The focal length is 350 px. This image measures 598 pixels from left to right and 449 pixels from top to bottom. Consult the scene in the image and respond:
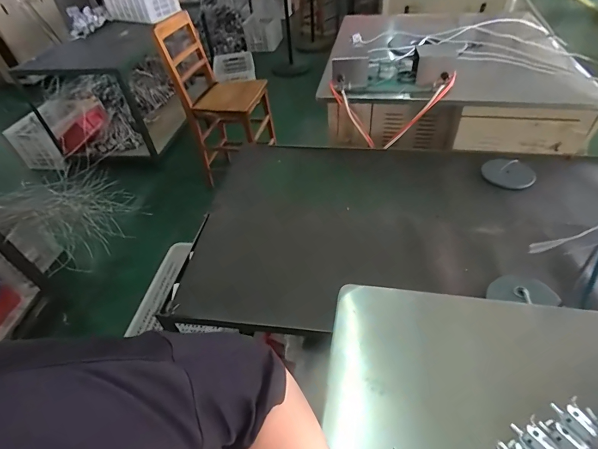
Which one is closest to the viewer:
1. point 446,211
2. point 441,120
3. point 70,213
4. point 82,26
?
point 446,211

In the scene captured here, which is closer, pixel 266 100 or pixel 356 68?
pixel 356 68

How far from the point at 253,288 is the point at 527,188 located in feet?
2.830

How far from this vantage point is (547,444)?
40.0cm

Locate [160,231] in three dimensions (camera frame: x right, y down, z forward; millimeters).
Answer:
(-823, 44, 2077)

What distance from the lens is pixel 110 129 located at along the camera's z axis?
2.183 meters

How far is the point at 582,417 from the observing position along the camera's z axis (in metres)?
0.415

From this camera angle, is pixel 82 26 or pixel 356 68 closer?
pixel 356 68

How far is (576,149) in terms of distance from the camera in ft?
3.676

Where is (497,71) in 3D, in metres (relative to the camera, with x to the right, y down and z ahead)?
(0.865, -0.665, 1.502)

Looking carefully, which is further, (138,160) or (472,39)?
(138,160)

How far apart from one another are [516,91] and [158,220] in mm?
1961

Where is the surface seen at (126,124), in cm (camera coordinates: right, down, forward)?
(-111.7, -64.4, 226.5)

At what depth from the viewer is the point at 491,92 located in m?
1.561

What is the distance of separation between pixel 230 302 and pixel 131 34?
2.187m

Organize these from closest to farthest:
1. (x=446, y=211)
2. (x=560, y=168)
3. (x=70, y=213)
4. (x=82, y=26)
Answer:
(x=446, y=211) → (x=560, y=168) → (x=70, y=213) → (x=82, y=26)

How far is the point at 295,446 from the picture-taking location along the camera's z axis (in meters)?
0.307

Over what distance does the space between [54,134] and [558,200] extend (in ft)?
8.729

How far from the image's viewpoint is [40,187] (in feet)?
5.486

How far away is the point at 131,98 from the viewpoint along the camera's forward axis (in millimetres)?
2482

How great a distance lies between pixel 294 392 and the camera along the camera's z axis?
32.6 cm

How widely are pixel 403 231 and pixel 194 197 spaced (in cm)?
150.8

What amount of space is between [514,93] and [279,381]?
171.9cm
